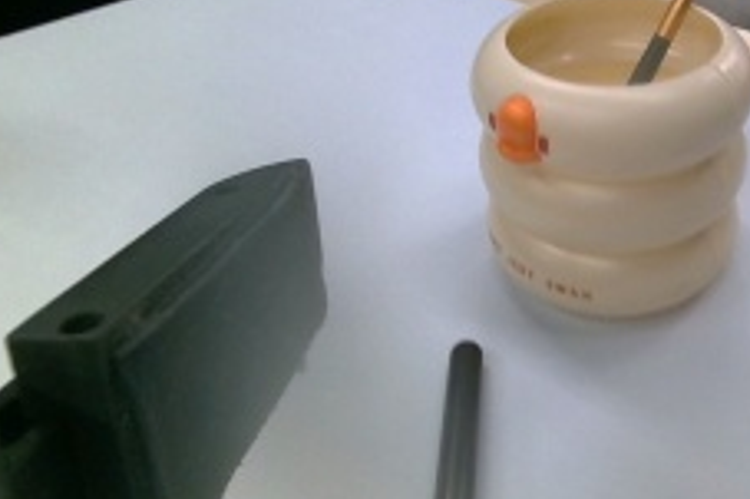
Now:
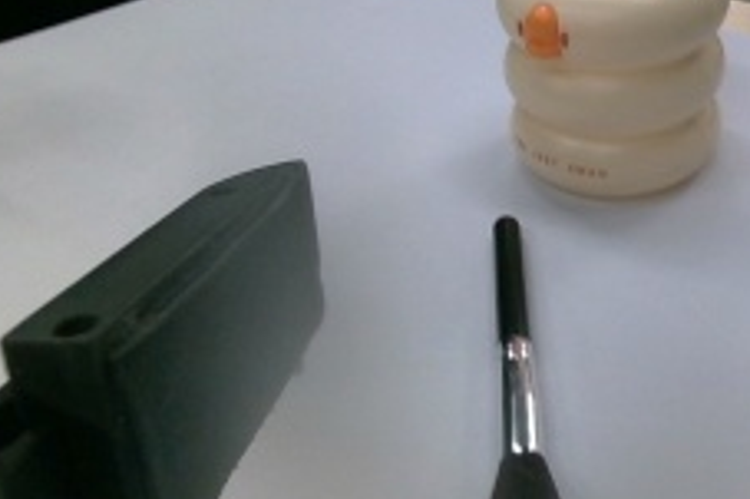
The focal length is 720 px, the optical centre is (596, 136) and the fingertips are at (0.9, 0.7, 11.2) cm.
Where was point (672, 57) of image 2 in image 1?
[679, 167]
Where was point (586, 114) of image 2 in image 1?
[571, 224]
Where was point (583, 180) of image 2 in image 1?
[564, 298]
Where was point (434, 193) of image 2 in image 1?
[396, 287]
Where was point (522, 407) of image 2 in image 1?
out of view
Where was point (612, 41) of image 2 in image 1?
[604, 148]
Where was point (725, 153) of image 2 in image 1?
[739, 259]
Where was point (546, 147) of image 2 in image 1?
[524, 253]
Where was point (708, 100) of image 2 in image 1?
[724, 208]
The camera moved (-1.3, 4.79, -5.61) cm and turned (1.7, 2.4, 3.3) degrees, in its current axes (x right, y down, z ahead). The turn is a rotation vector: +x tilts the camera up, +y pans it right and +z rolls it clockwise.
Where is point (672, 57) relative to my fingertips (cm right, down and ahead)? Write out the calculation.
Match in image 1: (679, 167)
Lens distortion: small
With the camera's turn undone = (679, 167) rotated by (-1.7, -2.4, -3.3) degrees = (651, 184)
Disparity in y = 184 - 57 = 127 px
Pixels from centre = 184 - 136 = 48 px
Depth = (focal length * move down - pixels from centre * move ahead) / disparity = (720 * 4.79 - 48 * (-5.61)) / 127 = (3448.8 - (-269.28)) / 127 = 3718.08 / 127 = 29.3 cm
Right of the camera = (x - centre x) * depth / focal length = (672 - 596) * 29.3 / 720 = 3.1 cm
Down from the camera = (y - centre y) * depth / focal length = (57 - 136) * 29.3 / 720 = -3.2 cm
From the fingertips = (right, down, depth) - fingertips = (3.1, -3.2, 29.3) - (0.9, 0.7, 11.2) = (2.2, -3.9, 18.1) cm
Is that point where the fingertips would close? no
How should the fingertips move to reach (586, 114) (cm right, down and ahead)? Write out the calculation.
Match in image 1: (571, 224)
Lens distortion: small
With the camera's turn undone = (571, 224) rotated by (-1.7, -2.4, -3.3) degrees = (546, 248)
Disparity in y = 248 - 114 = 134 px
Pixels from centre = 248 - 136 = 112 px
Depth = (focal length * move down - pixels from centre * move ahead) / disparity = (720 * 4.79 - 112 * (-5.61)) / 134 = (3448.8 - (-628.32)) / 134 = 4077.12 / 134 = 30.4 cm
Right of the camera = (x - centre x) * depth / focal length = (586 - 596) * 30.4 / 720 = -0.4 cm
Down from the camera = (y - centre y) * depth / focal length = (114 - 136) * 30.4 / 720 = -0.9 cm
From the fingertips = (right, down, depth) - fingertips = (-0.4, -0.9, 30.4) - (0.9, 0.7, 11.2) = (-1.3, -1.6, 19.2) cm
Is that point where the fingertips would close? no
